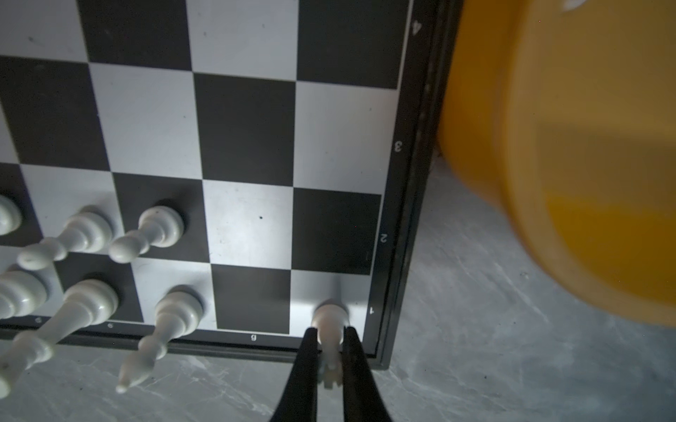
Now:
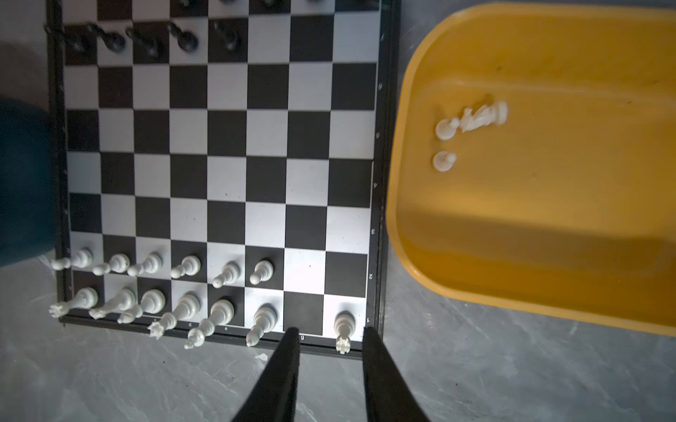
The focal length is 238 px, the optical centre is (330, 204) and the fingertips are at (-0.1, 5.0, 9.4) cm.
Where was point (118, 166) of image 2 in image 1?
out of view
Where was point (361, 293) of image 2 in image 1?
[364, 268]
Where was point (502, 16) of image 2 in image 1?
out of view
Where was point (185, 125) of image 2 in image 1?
out of view
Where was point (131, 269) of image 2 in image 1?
out of view
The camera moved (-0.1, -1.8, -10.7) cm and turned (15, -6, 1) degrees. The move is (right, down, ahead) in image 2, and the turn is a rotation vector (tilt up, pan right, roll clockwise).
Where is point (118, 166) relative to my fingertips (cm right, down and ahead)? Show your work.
In image 1: out of view, so can't triangulate
Depth: about 21.8 cm
Right of the camera: about -19.4 cm
Down from the camera: about -3.3 cm
From the fingertips = (right, down, depth) - fingertips = (-19.4, -3.3, 21.8) - (-0.1, 5.0, 9.4) = (-19.3, -8.3, 12.4) cm
If I closed now, would that point be between the fingertips? no
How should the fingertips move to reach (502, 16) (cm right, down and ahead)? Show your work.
In image 1: out of view, so can't triangulate
Depth: about 13.5 cm
Right of the camera: about 9.8 cm
Down from the camera: about -10.1 cm
From the fingertips = (right, down, depth) - fingertips = (9.8, -10.1, 13.5) - (-0.1, 5.0, 9.4) = (9.9, -15.1, 4.1) cm
If I closed now, would that point be between the fingertips? no
